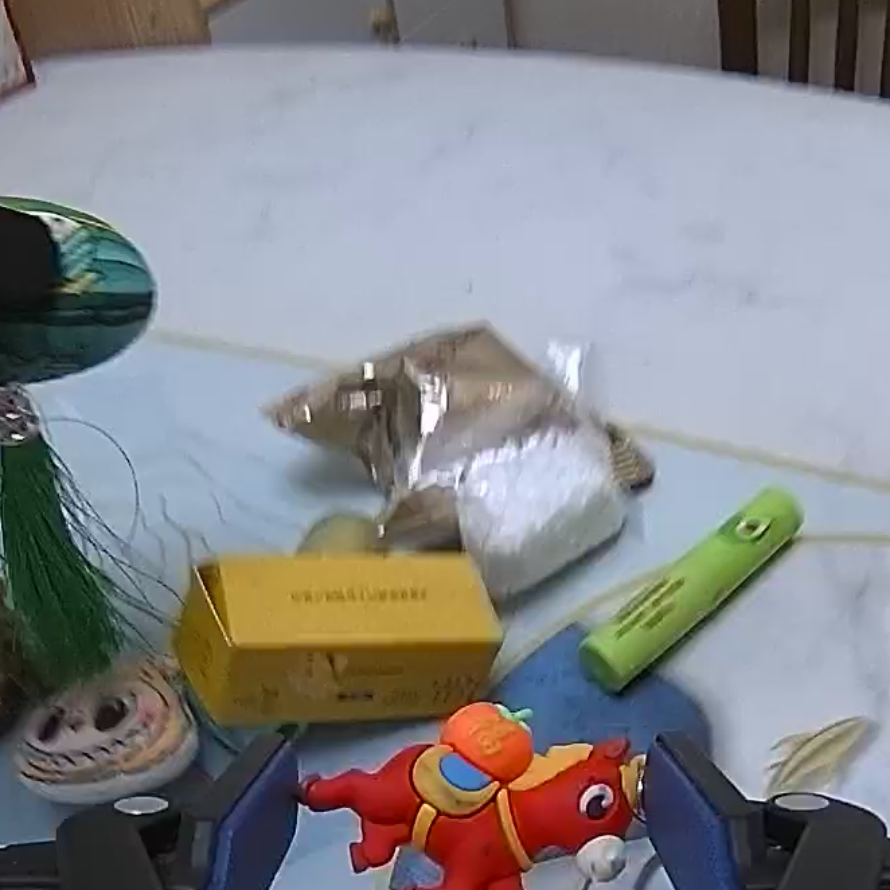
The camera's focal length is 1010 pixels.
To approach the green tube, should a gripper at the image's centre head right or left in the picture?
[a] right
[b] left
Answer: [a] right
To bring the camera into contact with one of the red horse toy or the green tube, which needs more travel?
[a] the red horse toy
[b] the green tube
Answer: [b] the green tube
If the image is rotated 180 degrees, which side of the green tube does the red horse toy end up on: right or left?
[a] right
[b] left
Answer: [a] right
